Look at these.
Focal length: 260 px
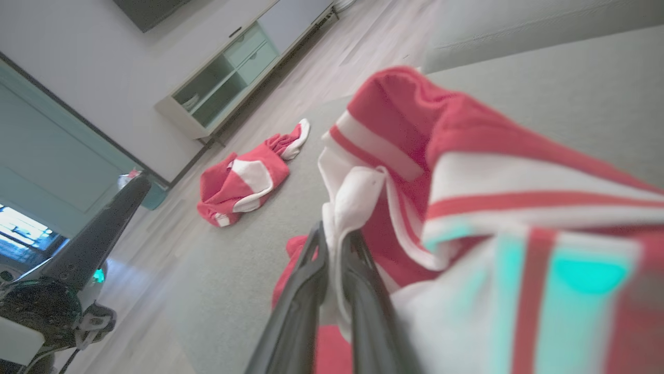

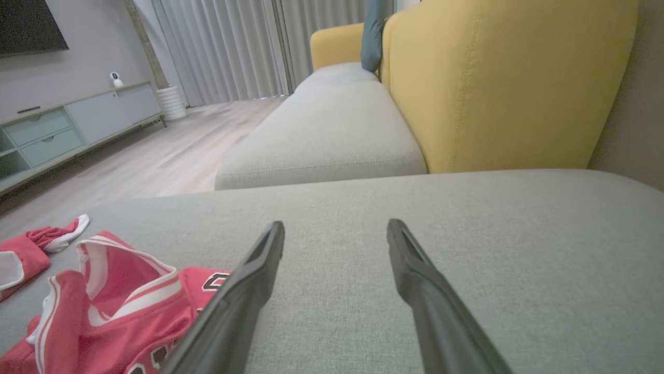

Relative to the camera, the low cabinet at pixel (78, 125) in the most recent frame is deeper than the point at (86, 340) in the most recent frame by 5.7 feet.
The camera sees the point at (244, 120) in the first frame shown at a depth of 7.3 feet.
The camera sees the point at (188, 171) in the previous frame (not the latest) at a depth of 7.5 feet.
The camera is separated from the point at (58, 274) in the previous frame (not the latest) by 0.5 feet.
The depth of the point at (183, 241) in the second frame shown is 1.2 feet.
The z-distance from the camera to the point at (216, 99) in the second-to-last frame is 6.8 feet.
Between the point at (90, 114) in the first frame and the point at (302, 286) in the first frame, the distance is 8.1 feet.
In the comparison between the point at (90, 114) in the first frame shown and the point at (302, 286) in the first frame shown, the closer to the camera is the point at (302, 286) in the first frame shown.
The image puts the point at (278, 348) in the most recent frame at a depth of 0.7 feet.
